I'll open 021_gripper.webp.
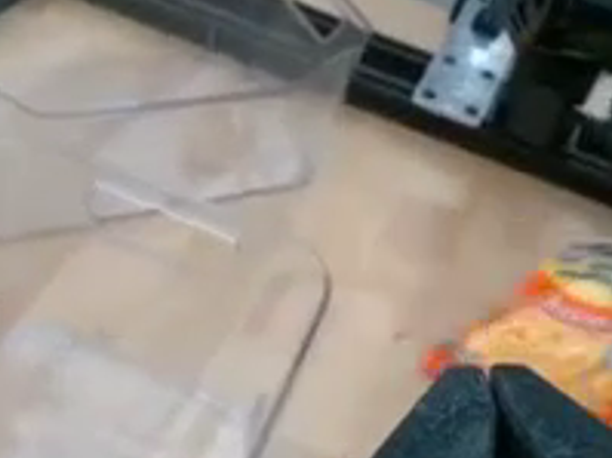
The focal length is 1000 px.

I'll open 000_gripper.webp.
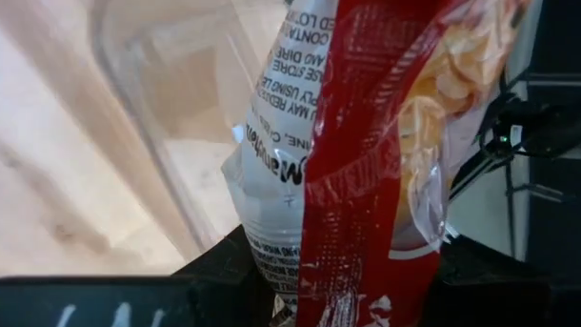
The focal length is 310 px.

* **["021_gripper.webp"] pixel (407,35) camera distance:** 76.5 centimetres
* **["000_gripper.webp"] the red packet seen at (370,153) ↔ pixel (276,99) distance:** 2.2 centimetres
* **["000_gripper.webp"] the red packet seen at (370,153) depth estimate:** 6.0 centimetres
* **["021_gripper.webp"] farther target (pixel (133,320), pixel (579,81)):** pixel (579,81)
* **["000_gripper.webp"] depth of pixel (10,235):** 20.5 centimetres
